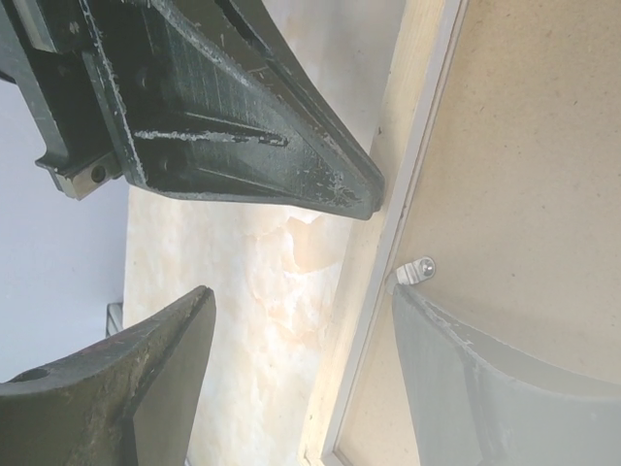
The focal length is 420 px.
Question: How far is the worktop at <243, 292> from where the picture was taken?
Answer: Looks like 26.8 cm.

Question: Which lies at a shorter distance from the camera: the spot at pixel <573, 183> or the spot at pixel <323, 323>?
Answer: the spot at pixel <573, 183>

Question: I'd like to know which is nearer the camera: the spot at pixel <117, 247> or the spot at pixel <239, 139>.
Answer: Pretty sure it's the spot at pixel <239, 139>.

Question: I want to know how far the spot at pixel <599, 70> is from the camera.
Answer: 10.0 cm from the camera.

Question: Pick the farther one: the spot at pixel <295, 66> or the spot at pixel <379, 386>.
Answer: The spot at pixel <379, 386>.

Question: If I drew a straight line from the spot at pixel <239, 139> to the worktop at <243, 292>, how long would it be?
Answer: That's roughly 15.3 cm.

